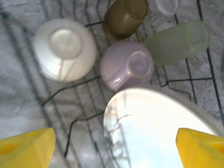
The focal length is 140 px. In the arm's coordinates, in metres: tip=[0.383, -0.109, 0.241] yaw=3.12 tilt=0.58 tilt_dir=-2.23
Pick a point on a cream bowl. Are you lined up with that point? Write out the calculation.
Cream bowl: at (64, 49)
Spot straight below the gripper: (78, 101)
Offset right in the picture ≈ -0.031 m
Offset up in the picture ≈ 0.090 m
Picture right, in the arm's axes = (cos(yaw), sin(yaw)) = (cos(3.12), sin(3.12)) = (-1.000, 0.022)
Picture up, in the arm's axes = (-sin(yaw), cos(yaw)) = (-0.022, -1.000)
Move = offset right · picture right + offset up · picture up = -0.031 · (-1.000, 0.022) + 0.090 · (-0.022, -1.000) = (0.029, -0.091) m
Goal = tip + move = (0.383, -0.109) + (0.029, -0.091) = (0.412, -0.200) m
Length of the move = √(0.029² + (-0.091)²) = 0.096 m
Lined up (within 0.02 m)? 0.096 ≥ 0.02, so no
